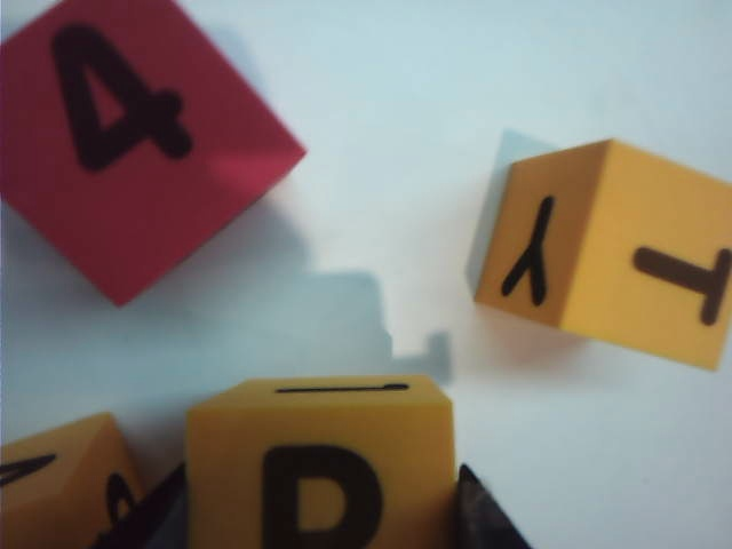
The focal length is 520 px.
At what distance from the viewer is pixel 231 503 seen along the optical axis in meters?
0.093

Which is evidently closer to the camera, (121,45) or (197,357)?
(121,45)

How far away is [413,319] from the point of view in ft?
0.565

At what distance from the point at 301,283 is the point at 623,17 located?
145mm

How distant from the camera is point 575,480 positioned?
0.634 feet

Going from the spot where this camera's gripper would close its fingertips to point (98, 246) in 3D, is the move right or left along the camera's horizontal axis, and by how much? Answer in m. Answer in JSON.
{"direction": "left", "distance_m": 0.045}

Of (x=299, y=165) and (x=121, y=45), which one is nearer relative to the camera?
(x=121, y=45)

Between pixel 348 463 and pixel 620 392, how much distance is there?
139 millimetres

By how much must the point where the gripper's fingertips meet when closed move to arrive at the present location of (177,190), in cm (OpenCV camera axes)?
(-3.0, -5.5, 0.9)

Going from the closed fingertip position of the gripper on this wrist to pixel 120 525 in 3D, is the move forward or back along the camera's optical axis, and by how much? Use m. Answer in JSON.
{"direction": "back", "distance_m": 0.017}

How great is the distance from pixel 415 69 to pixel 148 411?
0.133 meters

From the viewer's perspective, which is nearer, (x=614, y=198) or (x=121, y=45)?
(x=121, y=45)

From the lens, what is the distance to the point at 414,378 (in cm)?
15.4

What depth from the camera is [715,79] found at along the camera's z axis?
19.3cm

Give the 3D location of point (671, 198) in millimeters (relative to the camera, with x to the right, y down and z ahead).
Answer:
(76, -20, 133)

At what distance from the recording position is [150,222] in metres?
0.104

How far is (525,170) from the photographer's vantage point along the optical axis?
0.545ft

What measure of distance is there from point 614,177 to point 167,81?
104 millimetres

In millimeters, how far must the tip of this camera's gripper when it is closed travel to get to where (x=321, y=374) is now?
72

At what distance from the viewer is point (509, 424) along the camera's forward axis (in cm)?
18.4

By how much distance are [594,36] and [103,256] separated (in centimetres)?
17.0

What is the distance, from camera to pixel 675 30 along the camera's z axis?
0.188 m

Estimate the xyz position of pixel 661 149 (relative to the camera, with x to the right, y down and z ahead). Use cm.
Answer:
(10.4, -4.6, 19.0)

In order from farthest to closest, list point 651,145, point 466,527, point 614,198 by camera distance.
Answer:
point 651,145 > point 614,198 > point 466,527

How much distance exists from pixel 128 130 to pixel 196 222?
21mm

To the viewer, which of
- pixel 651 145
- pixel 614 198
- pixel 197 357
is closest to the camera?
pixel 614 198

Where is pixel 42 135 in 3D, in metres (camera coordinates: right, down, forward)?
(-0.062, -0.026, 0.098)
